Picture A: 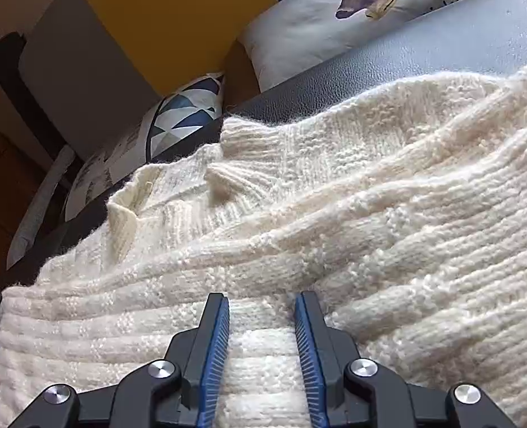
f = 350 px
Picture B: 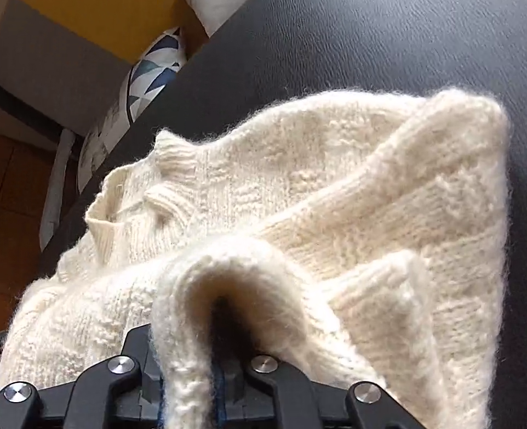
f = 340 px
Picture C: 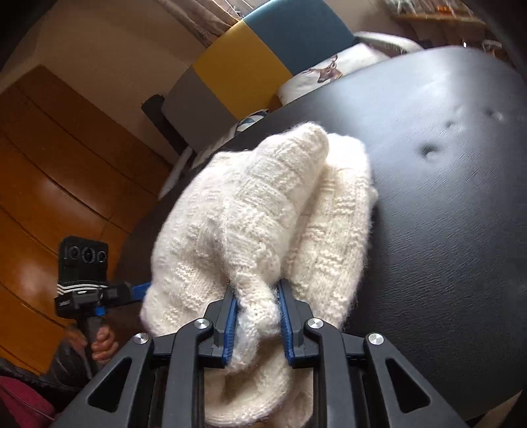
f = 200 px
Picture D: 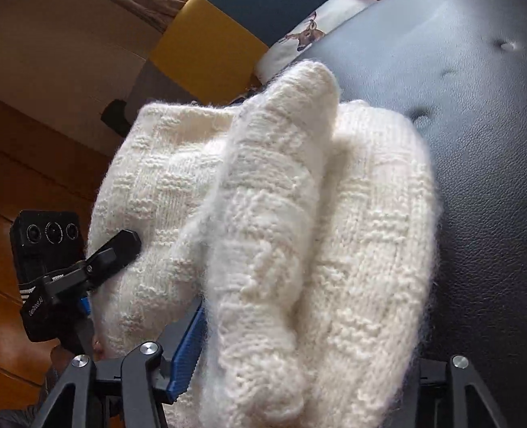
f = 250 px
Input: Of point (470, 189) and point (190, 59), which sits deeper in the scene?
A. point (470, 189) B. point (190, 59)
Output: B
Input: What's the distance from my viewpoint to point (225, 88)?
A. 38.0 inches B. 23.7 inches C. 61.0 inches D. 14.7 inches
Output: A
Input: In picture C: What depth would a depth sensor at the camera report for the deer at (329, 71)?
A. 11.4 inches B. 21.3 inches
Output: B
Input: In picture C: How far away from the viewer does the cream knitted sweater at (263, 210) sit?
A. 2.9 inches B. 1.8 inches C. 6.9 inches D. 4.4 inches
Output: D
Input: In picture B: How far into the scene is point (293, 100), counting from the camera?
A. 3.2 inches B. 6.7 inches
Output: B
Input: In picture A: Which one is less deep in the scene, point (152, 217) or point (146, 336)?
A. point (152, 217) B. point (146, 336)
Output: B
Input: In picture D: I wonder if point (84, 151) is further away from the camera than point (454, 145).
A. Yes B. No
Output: A
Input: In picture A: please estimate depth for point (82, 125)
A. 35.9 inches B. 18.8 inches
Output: A
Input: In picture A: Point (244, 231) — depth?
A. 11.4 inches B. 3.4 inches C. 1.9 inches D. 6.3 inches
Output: D
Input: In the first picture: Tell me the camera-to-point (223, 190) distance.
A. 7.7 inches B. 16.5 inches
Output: A
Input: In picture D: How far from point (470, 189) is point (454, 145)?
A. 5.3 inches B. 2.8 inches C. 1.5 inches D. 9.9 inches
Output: C
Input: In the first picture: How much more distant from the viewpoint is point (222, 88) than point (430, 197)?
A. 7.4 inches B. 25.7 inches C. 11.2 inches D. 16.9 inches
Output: B
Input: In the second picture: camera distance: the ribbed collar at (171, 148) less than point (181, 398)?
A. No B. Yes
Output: A
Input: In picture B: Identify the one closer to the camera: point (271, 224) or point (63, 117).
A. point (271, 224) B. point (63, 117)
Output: A
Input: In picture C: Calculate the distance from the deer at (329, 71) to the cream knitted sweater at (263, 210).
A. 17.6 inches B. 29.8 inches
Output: B
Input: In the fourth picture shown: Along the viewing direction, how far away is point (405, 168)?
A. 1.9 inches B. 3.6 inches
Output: B
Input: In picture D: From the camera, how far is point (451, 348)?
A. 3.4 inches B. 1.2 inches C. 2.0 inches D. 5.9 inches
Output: A
